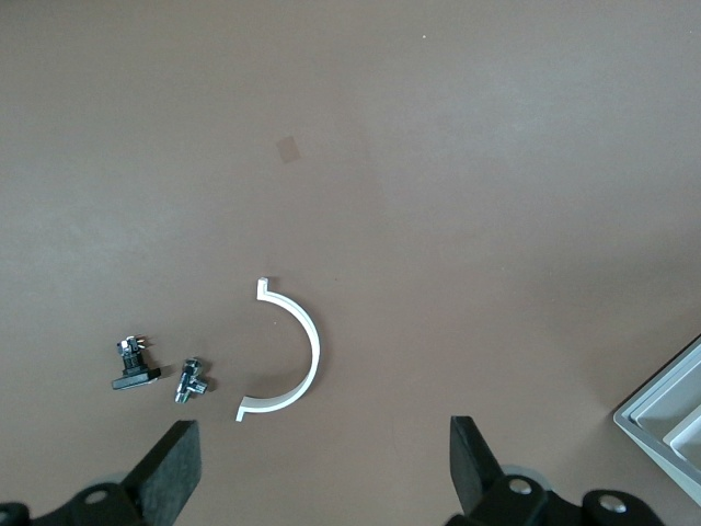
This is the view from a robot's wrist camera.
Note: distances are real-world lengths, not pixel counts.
dist the spot at pixel (290,84) to the spot at pixel (505,427)?

53.2 centimetres

So how far away from us is the spot at pixel (529,64) in this picture?

51.6 centimetres

Need to know if the spot at pixel (39,484) is further from the camera than the spot at pixel (376,69). Yes or no?

Yes

Let me know the depth of the spot at pixel (290,84).

52.1 centimetres

So how far away from us is the spot at pixel (439,368) in this picture?

56.9 centimetres

